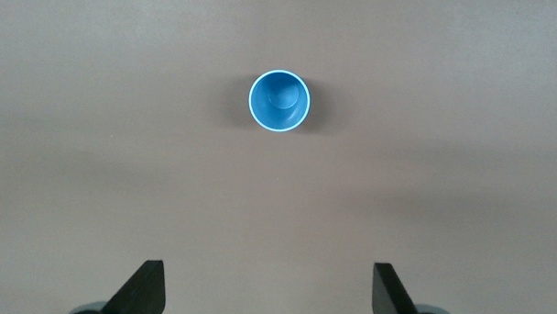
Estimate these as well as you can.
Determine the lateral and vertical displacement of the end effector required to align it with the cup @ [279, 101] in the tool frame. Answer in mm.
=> left: 10, up: 75
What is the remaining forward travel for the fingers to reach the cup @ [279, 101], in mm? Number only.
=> 405
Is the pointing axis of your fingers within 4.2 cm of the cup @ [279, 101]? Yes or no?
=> No
